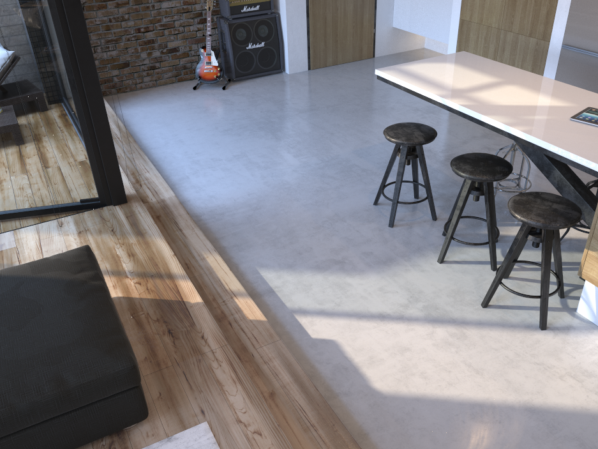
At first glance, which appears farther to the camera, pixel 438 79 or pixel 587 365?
pixel 438 79

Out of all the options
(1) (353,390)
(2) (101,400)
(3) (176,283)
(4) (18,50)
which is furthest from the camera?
(4) (18,50)

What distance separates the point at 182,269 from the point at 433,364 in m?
1.49

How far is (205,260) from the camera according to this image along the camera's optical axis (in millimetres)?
3537

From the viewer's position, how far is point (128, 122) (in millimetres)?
5890

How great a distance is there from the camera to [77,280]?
2.61m

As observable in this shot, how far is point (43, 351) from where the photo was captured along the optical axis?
7.24 ft

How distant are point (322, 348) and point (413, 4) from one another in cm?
540

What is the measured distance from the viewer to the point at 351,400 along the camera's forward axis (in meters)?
2.67

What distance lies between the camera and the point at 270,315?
10.6 ft

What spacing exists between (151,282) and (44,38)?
1598 mm

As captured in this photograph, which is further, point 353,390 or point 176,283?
point 176,283

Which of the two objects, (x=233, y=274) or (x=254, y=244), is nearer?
(x=233, y=274)

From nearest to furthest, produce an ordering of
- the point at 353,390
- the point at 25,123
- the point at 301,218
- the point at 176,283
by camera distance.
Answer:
1. the point at 353,390
2. the point at 176,283
3. the point at 25,123
4. the point at 301,218

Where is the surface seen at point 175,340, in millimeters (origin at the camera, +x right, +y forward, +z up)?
(-609, 2781, -571)

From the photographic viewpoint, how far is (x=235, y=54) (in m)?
6.76

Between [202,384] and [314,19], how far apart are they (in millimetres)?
5474

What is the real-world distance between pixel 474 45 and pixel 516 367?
375 cm

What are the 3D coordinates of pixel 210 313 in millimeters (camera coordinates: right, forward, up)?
(-484, 3094, -491)

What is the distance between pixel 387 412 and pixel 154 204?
94.0 inches

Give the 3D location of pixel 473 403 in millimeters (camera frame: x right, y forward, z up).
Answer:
(815, 2628, -839)

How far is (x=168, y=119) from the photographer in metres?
5.92

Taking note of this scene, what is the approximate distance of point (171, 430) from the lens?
232 centimetres
